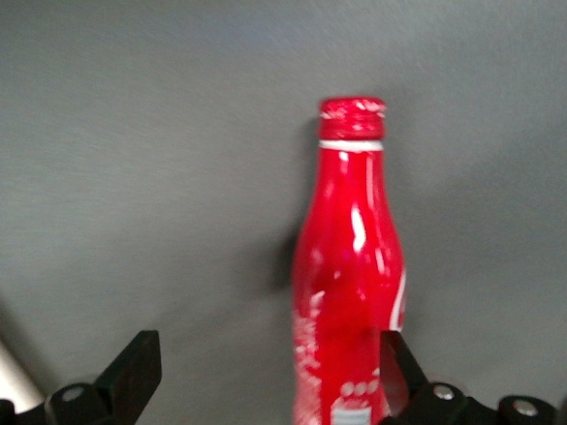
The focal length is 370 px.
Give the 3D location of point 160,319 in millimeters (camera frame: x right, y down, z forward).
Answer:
(-66, 58, 200)

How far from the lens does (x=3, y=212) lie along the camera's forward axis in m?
0.188

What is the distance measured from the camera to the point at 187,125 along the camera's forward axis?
17.9 cm

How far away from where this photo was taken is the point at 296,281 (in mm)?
168

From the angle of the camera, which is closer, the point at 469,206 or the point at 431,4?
the point at 431,4

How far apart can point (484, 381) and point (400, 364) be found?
13.6cm

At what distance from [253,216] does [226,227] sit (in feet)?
0.049

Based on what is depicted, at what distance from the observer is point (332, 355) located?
0.155 m

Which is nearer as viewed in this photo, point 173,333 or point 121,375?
point 121,375

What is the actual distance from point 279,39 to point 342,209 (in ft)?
0.281

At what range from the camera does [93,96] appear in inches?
6.92

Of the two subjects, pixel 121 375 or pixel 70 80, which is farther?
pixel 70 80

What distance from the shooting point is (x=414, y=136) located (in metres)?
0.180

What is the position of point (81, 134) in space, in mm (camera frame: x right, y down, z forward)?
(-97, -38, 180)

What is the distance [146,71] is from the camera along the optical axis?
173mm

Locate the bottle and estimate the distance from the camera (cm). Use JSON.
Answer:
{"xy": [353, 267], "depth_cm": 14.7}

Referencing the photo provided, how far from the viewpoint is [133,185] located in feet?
0.607

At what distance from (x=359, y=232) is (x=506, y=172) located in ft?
0.311
